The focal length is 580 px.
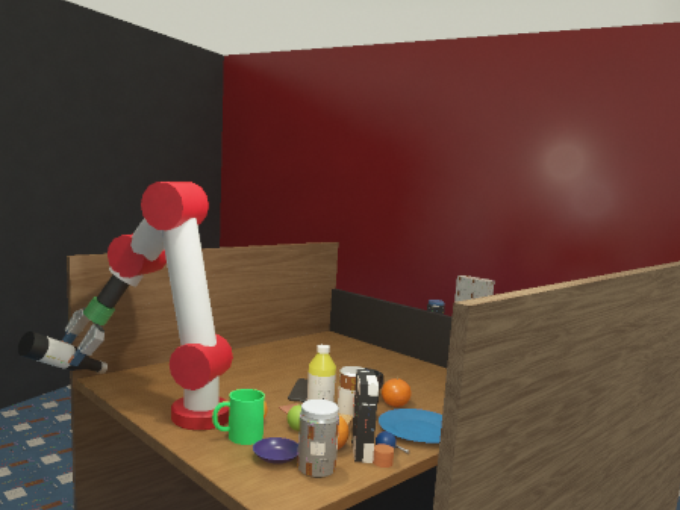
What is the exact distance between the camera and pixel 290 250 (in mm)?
1969

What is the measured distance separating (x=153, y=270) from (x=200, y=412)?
38.4 centimetres

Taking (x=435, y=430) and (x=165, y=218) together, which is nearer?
(x=165, y=218)

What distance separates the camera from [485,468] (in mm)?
704

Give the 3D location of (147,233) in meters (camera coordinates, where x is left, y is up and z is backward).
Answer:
(0.435, 0.047, -1.283)

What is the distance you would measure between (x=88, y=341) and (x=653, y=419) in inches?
48.66

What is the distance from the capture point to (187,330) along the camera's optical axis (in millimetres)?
1236

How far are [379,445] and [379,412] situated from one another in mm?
251

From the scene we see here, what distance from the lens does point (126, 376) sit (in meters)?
1.535

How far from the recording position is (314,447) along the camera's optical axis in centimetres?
106.1

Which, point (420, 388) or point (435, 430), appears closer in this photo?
point (435, 430)

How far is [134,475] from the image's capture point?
1.641 meters

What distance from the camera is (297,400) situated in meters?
1.441

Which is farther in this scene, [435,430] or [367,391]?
[435,430]

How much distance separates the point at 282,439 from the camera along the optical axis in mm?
1181

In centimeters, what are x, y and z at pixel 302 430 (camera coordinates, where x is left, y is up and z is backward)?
(7.2, -33.1, -107.2)

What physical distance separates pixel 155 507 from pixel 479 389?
1.415 meters
